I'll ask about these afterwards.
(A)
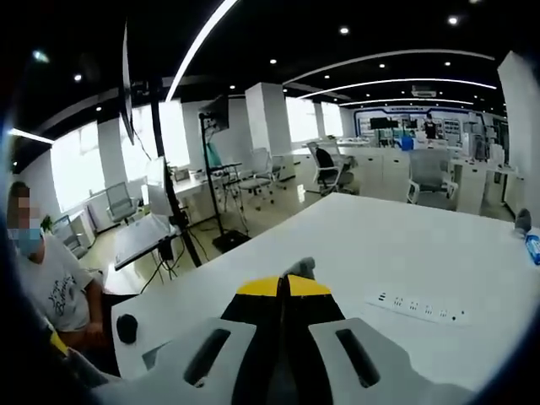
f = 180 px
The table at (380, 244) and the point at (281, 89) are 15.6 ft apart.
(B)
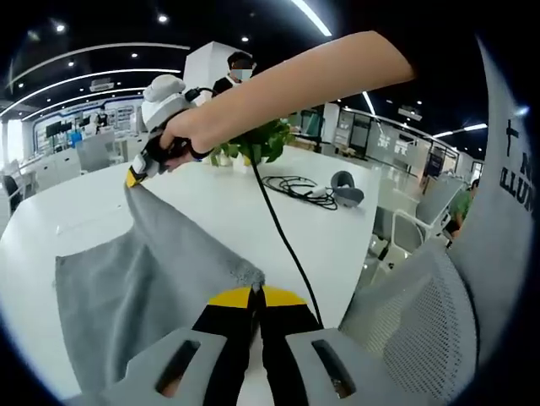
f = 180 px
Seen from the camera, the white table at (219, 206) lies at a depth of 1.6 ft.
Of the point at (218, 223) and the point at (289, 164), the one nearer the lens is the point at (218, 223).
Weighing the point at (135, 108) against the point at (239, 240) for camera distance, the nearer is the point at (239, 240).
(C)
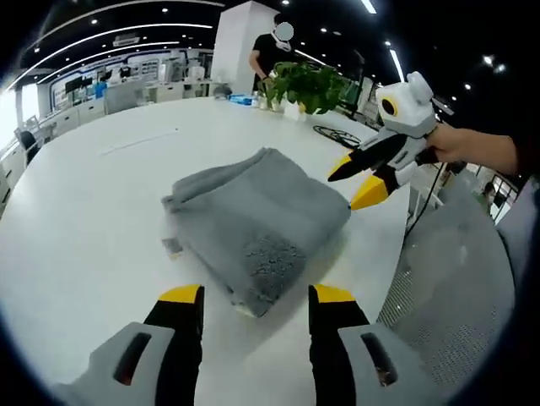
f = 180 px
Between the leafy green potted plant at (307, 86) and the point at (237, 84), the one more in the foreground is the leafy green potted plant at (307, 86).
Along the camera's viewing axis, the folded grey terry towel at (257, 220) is 0.6 ft out.
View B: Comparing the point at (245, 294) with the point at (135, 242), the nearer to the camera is the point at (245, 294).
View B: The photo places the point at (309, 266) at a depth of 1.1 ft.
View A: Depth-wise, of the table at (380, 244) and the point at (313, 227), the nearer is the table at (380, 244).
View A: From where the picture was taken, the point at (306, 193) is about 11.3 ft away.
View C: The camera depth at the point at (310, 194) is 0.7 ft.
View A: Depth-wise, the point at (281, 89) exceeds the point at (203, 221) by 4.3 ft.
